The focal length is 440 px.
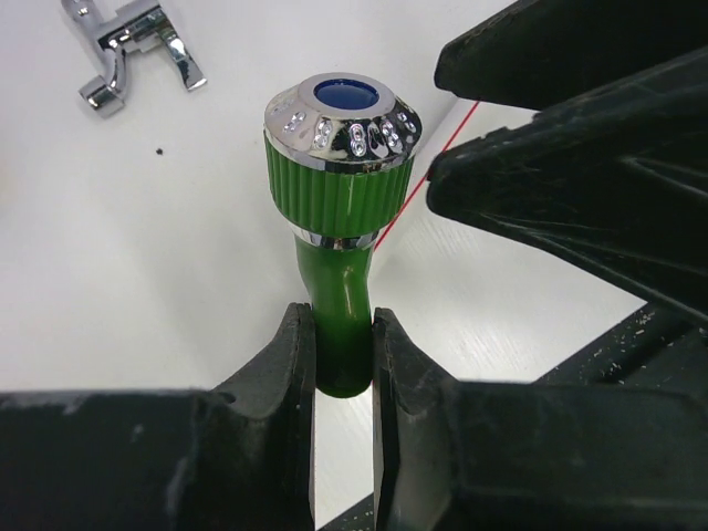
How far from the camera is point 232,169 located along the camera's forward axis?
30.9cm

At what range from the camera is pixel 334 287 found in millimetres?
123

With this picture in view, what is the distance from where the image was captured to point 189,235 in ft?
0.98

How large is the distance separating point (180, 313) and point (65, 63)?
7.63 inches

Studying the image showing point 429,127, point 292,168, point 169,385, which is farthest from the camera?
point 429,127

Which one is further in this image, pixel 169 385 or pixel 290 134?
pixel 169 385

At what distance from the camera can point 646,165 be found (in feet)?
0.25

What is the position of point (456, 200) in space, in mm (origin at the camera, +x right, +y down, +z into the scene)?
(21, -14, 90)

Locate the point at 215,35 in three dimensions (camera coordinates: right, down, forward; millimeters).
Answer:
(-103, -171, 317)

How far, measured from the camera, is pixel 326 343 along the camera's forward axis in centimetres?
12.8

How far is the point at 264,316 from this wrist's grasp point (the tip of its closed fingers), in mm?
163

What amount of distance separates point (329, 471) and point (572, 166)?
0.28 m

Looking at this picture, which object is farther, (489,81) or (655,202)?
(489,81)

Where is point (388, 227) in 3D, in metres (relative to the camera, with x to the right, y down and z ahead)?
(0.024, -0.029, 0.306)

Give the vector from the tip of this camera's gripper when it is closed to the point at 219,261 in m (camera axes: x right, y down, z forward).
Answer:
(-0.091, -0.023, 0.151)

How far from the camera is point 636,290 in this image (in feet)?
0.30

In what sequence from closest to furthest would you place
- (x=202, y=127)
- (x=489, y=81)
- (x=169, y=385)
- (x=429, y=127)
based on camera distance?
(x=489, y=81)
(x=169, y=385)
(x=202, y=127)
(x=429, y=127)

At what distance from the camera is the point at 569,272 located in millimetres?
335

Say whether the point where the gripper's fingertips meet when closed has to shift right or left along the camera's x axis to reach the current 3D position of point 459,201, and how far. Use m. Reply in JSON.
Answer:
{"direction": "right", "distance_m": 0.025}

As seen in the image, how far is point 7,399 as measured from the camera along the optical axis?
0.03 metres

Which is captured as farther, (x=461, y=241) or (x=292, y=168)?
(x=461, y=241)

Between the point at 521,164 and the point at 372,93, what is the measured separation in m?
0.04

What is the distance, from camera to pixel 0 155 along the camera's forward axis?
11.36 inches

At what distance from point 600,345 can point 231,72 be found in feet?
1.14

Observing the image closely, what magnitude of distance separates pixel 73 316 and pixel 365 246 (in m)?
0.26

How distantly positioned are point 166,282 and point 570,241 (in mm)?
268

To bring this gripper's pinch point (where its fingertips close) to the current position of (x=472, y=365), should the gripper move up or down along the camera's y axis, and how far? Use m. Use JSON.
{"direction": "down", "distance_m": 0.053}
